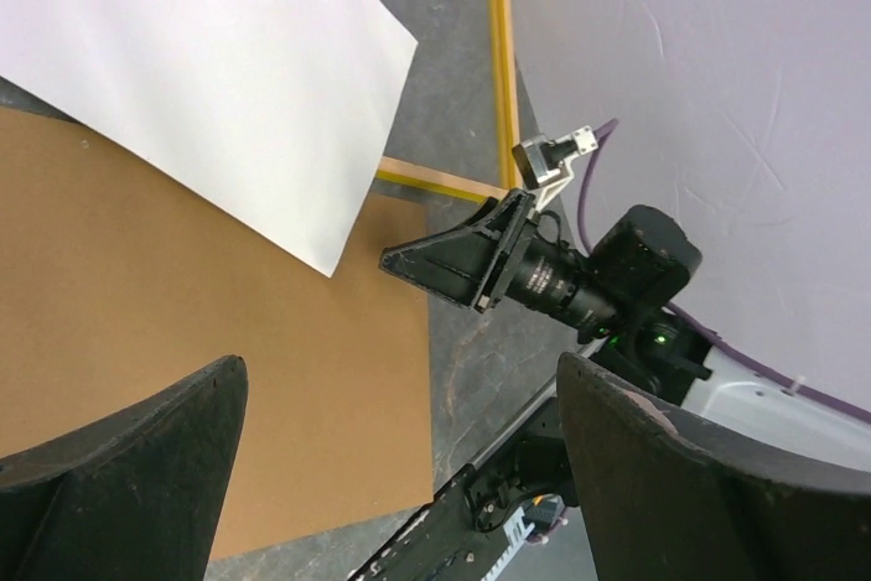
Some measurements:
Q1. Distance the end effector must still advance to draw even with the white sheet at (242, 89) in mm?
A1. 333

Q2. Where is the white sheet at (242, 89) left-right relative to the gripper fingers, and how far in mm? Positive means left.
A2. 131

